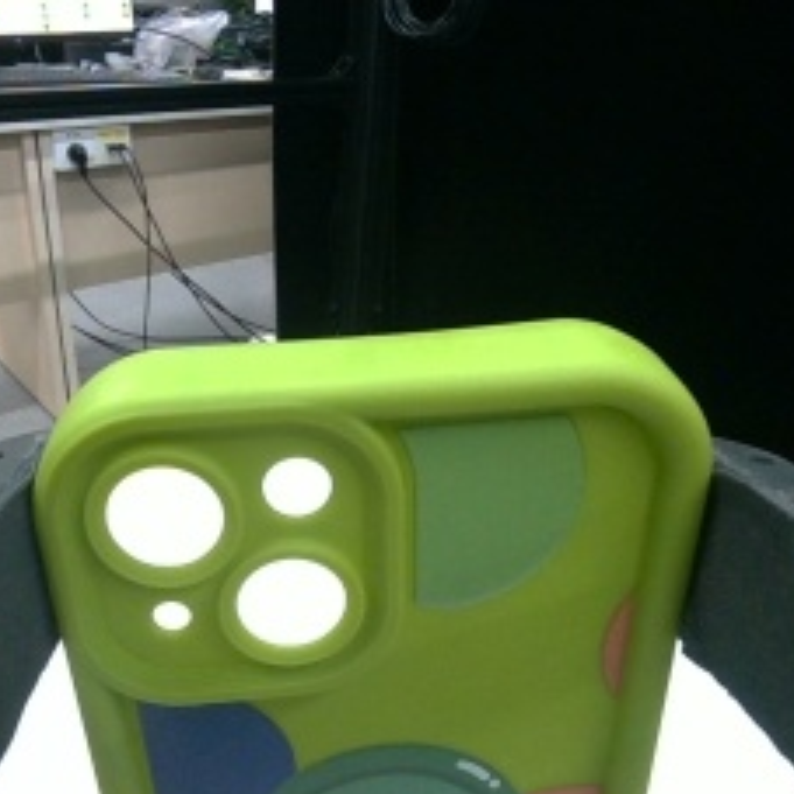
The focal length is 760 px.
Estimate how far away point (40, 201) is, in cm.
156.8
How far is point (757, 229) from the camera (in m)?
0.962
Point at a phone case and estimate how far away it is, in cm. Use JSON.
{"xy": [369, 522], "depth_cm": 8.6}
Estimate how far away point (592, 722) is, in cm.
9.6
